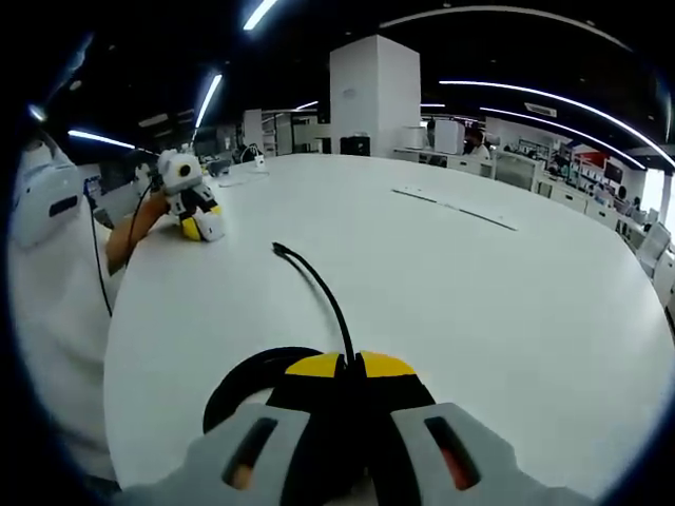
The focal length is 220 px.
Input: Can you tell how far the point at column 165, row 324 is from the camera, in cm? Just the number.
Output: 14.0
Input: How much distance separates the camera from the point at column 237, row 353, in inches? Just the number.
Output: 5.0
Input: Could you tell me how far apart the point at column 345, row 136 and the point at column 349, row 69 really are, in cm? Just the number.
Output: 112.4
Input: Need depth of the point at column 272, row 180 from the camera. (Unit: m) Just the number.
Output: 0.668
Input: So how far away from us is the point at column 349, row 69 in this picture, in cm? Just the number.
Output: 237.6
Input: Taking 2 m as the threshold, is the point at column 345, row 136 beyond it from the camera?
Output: Yes
